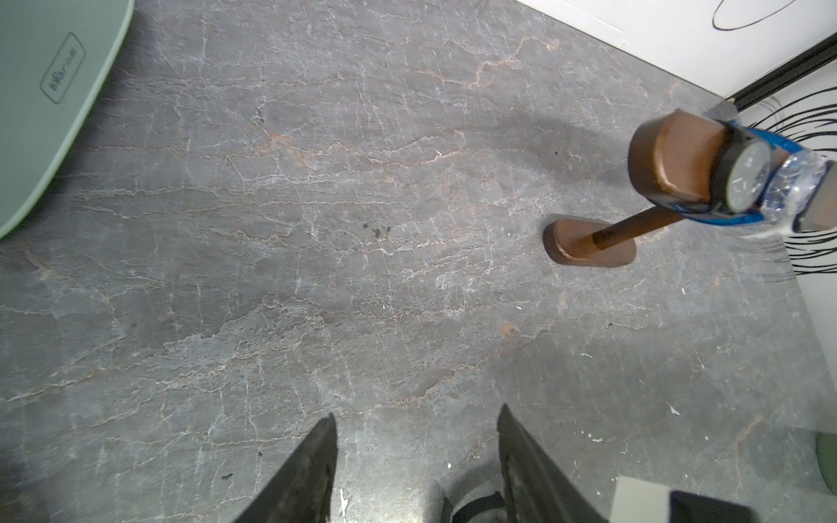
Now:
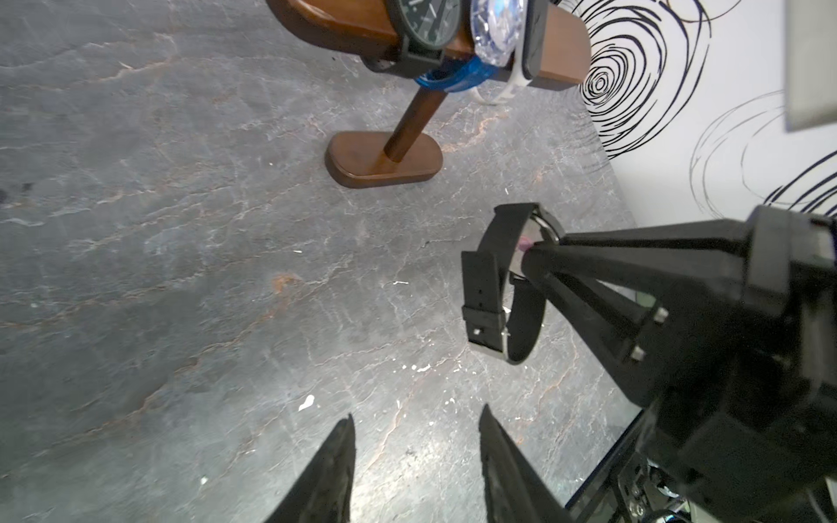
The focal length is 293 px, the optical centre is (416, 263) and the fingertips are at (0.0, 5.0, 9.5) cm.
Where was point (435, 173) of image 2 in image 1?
[627, 263]
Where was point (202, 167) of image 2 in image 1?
[470, 230]
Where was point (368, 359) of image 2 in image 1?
[557, 414]
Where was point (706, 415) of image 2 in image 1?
out of view
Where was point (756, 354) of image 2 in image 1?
out of view
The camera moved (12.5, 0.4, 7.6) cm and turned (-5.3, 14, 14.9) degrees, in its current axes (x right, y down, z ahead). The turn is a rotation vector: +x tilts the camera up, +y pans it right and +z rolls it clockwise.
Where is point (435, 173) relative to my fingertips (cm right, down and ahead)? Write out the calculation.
Match in image 1: (627, 263)
Lens distortion: small
Without the rotation = (627, 263) rotated by (5.3, -14, -14.9) degrees = (526, 198)
Parallax in x = 526 − 435 = 91 px
Pixels from centre = 526 − 416 = 110 px
Depth = (focal length × move right − pixels from centre × move ahead) / parallax = (293 × 12.5 − 110 × 7.6) / 91 = (3662.5 − 836) / 91 = 2826.5 / 91 = 31.1 cm
Right of the camera ≈ 2.1 cm
Down from the camera ≈ -9.0 cm
Offset = (right, down, depth) − fingertips = (2.1, -9.0, 31.1) − (0.0, 5.0, 9.5) = (2.1, -14.0, 21.6) cm
Is that point where the fingertips would close? no
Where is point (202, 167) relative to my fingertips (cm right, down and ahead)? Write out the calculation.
Match in image 1: (470, 230)
Lens distortion: small
Without the rotation = (470, 230) rotated by (5.3, -14, -14.9) degrees = (385, 199)
Parallax in x = 385 − 202 = 183 px
Pixels from centre = 385 − 416 = -31 px
Depth = (focal length × move right − pixels from centre × move ahead) / parallax = (293 × 12.5 − (-31) × 7.6) / 183 = (3662.5 − (-235.6)) / 183 = 3898.1 / 183 = 21.3 cm
Right of the camera ≈ -15.6 cm
Down from the camera ≈ -6.6 cm
Offset = (right, down, depth) − fingertips = (-15.6, -6.6, 21.3) − (0.0, 5.0, 9.5) = (-15.6, -11.6, 11.8) cm
Is that point where the fingertips would close? no
